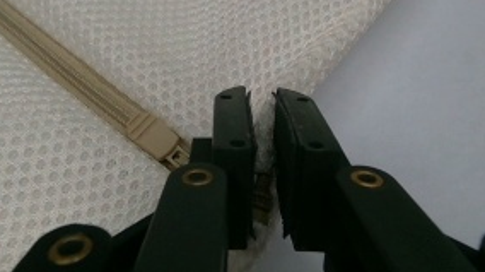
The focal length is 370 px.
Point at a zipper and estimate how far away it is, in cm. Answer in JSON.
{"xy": [101, 96], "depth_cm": 11.1}
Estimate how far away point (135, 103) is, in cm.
11.1
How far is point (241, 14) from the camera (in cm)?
13.4
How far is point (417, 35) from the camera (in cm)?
15.7
